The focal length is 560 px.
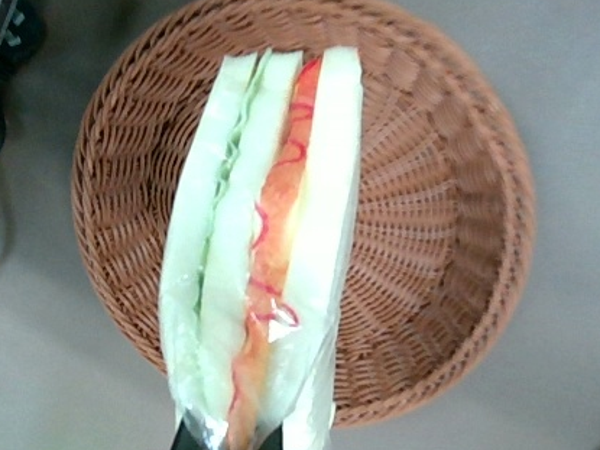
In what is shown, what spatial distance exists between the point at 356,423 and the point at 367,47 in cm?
24.6

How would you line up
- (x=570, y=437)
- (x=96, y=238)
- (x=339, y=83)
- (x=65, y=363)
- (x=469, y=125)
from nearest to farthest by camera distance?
(x=339, y=83)
(x=469, y=125)
(x=96, y=238)
(x=570, y=437)
(x=65, y=363)

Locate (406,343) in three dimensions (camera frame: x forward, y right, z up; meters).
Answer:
(0.394, 0.075, -0.083)

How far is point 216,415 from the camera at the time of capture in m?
0.13

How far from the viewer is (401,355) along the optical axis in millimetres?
391

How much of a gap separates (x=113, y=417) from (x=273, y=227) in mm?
435

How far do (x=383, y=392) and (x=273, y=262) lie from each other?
268 millimetres

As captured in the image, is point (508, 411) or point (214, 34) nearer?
point (214, 34)

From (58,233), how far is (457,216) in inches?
12.19

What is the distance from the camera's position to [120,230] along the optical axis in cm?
39.5

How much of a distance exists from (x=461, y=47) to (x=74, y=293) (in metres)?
0.35

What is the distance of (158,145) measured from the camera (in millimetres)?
393

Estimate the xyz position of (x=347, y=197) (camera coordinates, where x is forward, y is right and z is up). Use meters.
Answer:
(0.151, 0.013, 0.007)

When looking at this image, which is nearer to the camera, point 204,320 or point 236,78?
point 204,320

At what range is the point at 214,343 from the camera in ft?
0.45

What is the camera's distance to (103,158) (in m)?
0.36

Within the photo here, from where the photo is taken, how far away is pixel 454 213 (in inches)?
14.67

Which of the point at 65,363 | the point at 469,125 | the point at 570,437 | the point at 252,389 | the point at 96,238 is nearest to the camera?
the point at 252,389

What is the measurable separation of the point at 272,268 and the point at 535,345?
1.069ft

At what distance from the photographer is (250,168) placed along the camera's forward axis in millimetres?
153

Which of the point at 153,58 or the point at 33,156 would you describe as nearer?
the point at 153,58

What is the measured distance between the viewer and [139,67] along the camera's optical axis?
331 mm

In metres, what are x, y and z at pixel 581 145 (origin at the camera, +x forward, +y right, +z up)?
(0.354, 0.176, 0.049)
